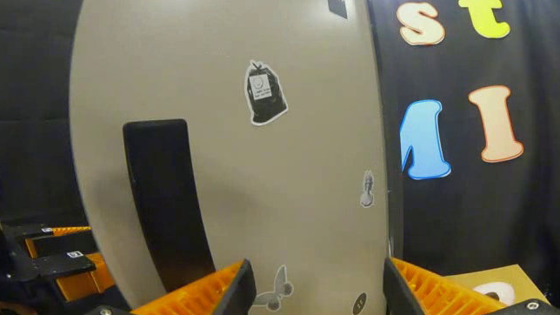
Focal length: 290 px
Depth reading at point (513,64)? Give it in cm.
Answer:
68.2 cm
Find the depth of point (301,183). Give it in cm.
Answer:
25.7 cm
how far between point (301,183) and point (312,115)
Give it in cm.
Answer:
7.5 cm
